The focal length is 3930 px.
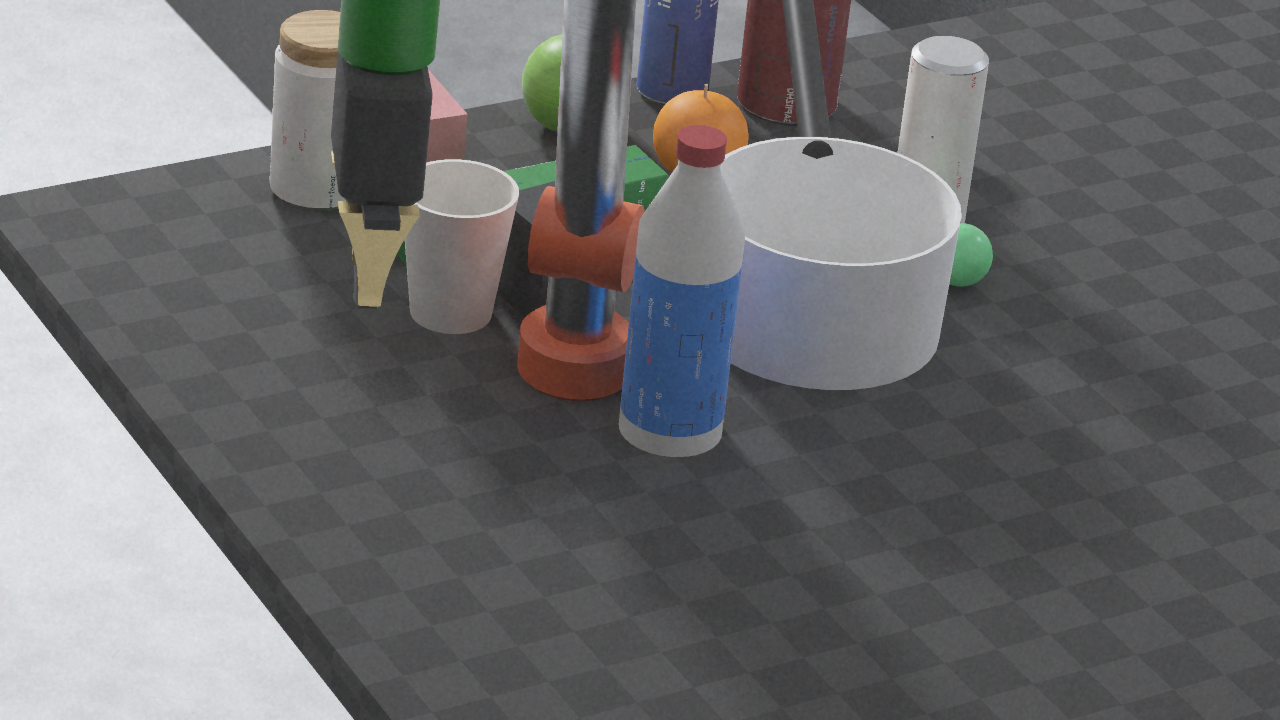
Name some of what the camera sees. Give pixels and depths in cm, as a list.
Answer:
- jar (305, 111): 263.6 cm
- can (945, 109): 266.8 cm

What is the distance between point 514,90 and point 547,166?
6.052 feet

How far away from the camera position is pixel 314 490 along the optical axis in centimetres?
239.2

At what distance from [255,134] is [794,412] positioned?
195.8 centimetres

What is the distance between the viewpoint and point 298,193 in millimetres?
2670

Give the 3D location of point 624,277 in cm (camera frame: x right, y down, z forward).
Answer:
(-1.0, -5.2, 246.7)

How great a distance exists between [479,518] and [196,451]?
183mm

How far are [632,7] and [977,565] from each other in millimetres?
397

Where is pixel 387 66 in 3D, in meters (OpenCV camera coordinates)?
(-0.120, -0.140, 1.873)

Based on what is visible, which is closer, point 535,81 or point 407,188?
point 407,188

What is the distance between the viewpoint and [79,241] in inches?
103.13

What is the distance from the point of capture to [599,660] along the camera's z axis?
2.269m

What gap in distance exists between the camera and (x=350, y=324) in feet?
8.399

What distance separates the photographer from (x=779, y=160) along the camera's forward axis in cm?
263.4

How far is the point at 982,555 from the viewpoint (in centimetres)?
239.6

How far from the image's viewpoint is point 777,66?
282.0 cm

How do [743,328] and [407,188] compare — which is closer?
[407,188]

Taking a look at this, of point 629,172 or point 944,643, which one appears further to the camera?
point 629,172
